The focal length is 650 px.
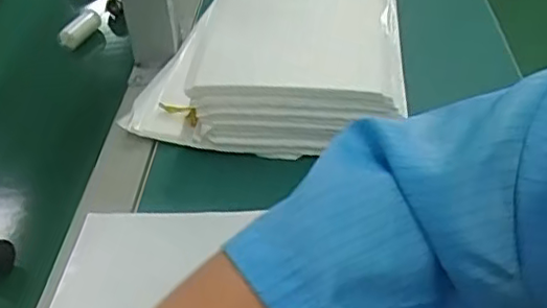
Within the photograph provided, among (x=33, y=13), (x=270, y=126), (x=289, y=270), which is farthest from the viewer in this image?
(x=33, y=13)

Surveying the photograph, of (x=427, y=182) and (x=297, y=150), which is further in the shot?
(x=297, y=150)

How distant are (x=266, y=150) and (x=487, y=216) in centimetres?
26.0

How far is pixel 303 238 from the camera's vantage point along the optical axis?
239 mm

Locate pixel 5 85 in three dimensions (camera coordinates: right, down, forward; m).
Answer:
(-0.522, -0.134, 1.266)

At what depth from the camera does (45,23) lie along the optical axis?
3.822ft

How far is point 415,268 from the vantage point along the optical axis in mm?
248

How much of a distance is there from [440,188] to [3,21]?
112.5 cm

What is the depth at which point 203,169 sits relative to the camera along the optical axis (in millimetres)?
496

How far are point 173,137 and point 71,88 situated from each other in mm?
794

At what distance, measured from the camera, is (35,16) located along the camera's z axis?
3.813ft

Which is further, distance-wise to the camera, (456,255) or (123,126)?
(123,126)

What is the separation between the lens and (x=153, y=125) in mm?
506

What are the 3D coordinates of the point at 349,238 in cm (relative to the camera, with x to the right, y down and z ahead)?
(2.8, 3.1, 24.1)

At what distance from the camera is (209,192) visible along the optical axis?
1.639 ft

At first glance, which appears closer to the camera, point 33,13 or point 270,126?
point 270,126

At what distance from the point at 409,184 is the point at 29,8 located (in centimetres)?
106.2

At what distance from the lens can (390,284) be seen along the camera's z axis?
0.245 meters

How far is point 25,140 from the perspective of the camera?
132.2cm

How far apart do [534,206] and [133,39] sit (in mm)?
433

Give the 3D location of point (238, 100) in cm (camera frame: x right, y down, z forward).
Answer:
(-2.5, -3.8, 46.8)

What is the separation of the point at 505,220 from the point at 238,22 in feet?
1.228

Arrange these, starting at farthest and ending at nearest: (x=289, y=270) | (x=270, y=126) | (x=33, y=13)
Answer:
1. (x=33, y=13)
2. (x=270, y=126)
3. (x=289, y=270)
